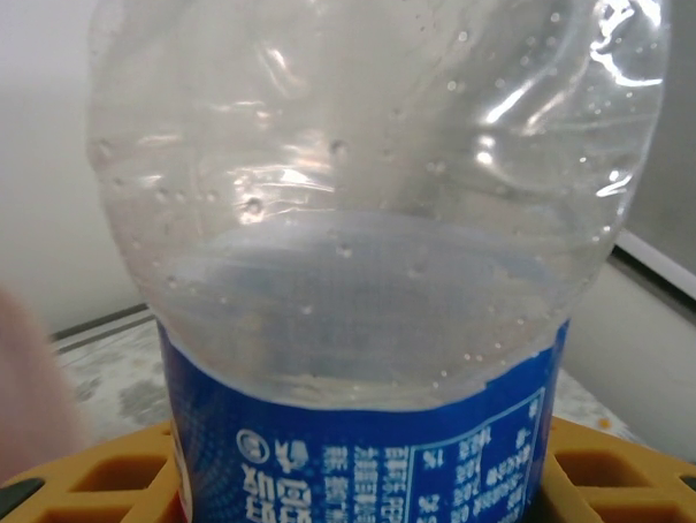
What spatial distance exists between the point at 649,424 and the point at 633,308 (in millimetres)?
219

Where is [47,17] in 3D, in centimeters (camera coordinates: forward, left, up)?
(33.3, 22.3, 18.1)

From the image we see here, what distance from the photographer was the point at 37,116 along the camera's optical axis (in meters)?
0.37

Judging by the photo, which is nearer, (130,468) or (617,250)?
(130,468)

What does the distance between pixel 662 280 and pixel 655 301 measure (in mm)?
39

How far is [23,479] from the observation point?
0.07m

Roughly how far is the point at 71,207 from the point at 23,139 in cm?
8.6

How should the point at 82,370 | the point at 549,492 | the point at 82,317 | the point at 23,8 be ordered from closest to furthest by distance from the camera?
1. the point at 549,492
2. the point at 23,8
3. the point at 82,370
4. the point at 82,317

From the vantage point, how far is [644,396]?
798 mm

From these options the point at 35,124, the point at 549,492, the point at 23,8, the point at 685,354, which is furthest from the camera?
the point at 685,354

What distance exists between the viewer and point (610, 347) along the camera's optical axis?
81.7 centimetres

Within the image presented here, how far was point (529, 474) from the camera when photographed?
0.200 feet

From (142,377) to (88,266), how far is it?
138 mm

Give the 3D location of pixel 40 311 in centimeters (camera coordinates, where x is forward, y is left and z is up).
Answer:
(49.9, 34.1, -5.6)

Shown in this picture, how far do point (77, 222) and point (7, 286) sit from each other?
0.09 m

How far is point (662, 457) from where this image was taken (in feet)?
0.22

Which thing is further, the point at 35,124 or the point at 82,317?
the point at 82,317

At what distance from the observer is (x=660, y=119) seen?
26.14 inches

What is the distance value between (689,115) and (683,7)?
0.474 ft

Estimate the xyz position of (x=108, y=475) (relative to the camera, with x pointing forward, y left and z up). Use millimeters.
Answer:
(69, 37, -33)

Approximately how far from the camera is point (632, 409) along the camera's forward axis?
2.680 feet

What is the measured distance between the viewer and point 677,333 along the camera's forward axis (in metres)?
0.74
